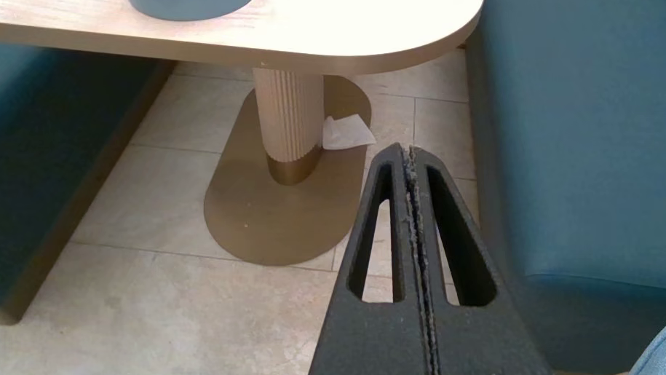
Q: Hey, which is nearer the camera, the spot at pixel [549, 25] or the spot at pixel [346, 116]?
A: the spot at pixel [549, 25]
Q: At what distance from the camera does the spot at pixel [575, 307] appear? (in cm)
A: 63.4cm
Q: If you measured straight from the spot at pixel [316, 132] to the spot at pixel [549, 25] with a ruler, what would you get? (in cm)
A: 57.8cm
